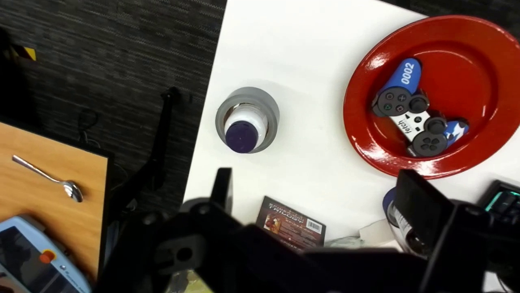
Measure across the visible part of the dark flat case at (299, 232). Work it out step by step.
Actual size ≈ 13.9 cm
Edges: (259, 212), (323, 244)
Size in pixels = √((323 - 259)² + (244 - 212)²) = 72 px
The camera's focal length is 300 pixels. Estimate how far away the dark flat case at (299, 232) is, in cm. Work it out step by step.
Distance from the camera = focal length · actual size / size in pixels = 300 · 13.9 / 72 = 57.9 cm
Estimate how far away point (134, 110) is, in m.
1.409
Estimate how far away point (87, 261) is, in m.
0.787
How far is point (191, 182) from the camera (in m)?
0.609
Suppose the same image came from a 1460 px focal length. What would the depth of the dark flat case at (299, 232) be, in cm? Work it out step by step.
Distance from the camera = focal length · actual size / size in pixels = 1460 · 13.9 / 72 = 281.9 cm
